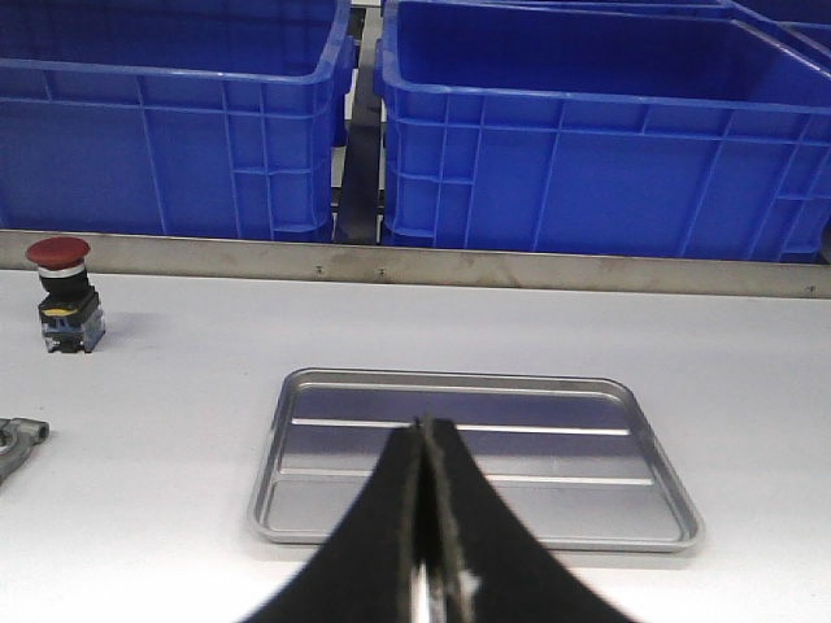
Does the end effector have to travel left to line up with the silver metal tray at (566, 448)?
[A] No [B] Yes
[A] No
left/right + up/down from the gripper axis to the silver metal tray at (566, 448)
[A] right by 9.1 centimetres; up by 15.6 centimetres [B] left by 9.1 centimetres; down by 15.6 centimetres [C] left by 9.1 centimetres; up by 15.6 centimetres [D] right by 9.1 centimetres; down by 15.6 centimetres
[D] right by 9.1 centimetres; down by 15.6 centimetres
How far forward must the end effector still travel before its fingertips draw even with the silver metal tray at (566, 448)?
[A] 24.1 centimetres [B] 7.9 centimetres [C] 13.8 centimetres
[A] 24.1 centimetres
